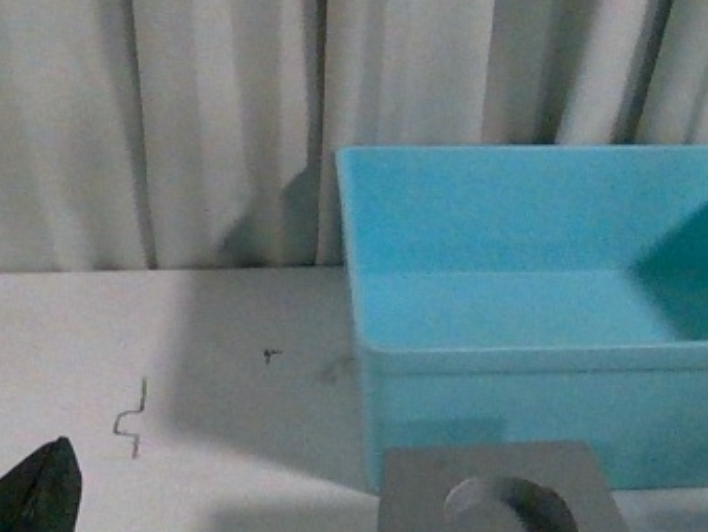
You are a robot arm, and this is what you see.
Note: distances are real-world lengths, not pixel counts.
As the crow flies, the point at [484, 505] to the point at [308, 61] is 0.319 m.
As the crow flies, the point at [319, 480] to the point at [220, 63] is 0.267 m.
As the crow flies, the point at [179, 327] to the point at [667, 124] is 0.368 m.
